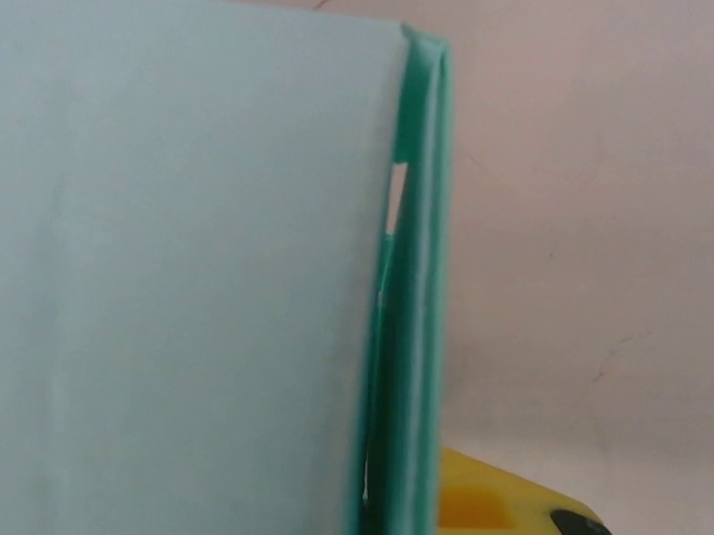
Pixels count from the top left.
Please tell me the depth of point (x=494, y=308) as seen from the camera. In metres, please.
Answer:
Somewhere near 0.149 metres.
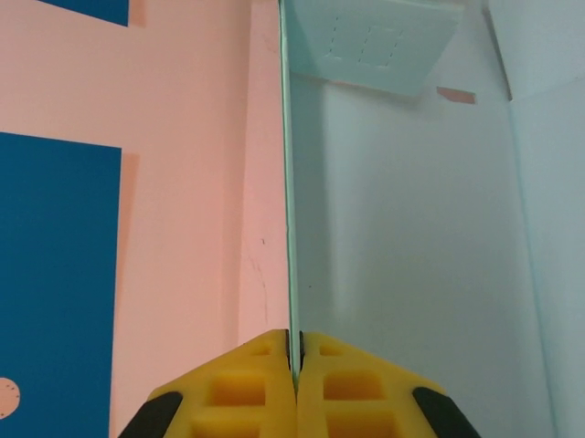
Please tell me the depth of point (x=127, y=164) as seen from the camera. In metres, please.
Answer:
Somewhere near 0.359 metres.
